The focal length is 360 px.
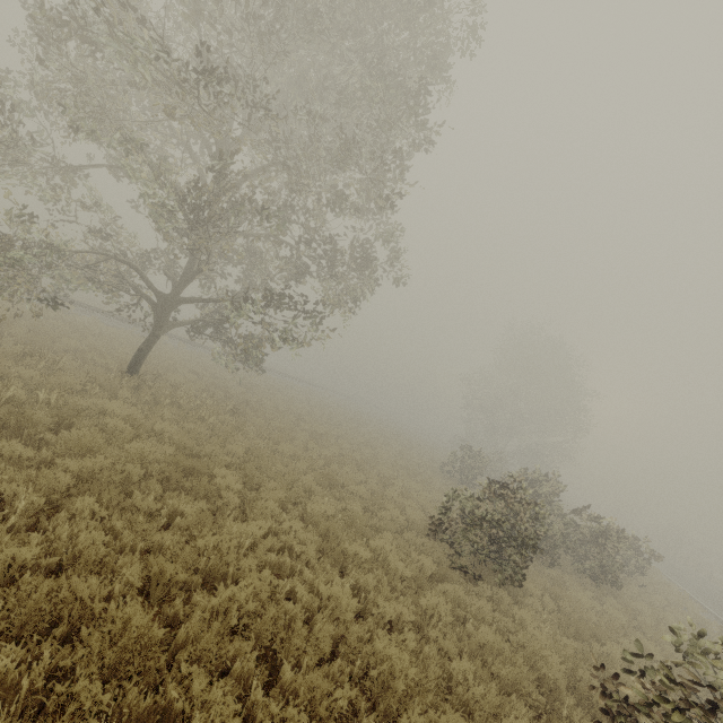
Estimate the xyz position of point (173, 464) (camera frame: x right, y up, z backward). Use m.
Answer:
(-4.26, -2.34, -8.20)

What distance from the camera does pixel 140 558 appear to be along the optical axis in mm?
5531

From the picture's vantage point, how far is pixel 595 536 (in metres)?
15.4

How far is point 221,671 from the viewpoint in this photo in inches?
166

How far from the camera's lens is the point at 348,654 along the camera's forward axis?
5.11 m

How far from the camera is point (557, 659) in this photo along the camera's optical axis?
23.6 feet

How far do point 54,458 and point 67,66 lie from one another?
10640 mm

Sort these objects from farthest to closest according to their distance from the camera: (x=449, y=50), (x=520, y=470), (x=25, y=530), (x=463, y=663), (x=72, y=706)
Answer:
(x=520, y=470)
(x=449, y=50)
(x=463, y=663)
(x=25, y=530)
(x=72, y=706)

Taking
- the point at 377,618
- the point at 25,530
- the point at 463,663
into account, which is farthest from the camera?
the point at 377,618

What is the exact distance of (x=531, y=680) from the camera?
630 centimetres

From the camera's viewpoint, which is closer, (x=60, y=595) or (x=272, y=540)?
(x=60, y=595)

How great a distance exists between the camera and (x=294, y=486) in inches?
404

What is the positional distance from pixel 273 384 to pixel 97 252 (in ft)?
67.5

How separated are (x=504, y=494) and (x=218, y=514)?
7481mm

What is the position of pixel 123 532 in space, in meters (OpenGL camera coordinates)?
(-3.59, -2.59, -5.46)

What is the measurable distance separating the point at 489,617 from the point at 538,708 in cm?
174

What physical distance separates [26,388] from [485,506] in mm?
12572

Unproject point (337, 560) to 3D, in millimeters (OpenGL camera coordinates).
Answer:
(-499, -4100, -7434)

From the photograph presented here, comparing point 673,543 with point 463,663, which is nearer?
point 463,663

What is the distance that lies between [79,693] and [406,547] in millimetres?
7571

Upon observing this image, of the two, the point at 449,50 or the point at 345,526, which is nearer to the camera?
the point at 345,526

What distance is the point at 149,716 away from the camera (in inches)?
135
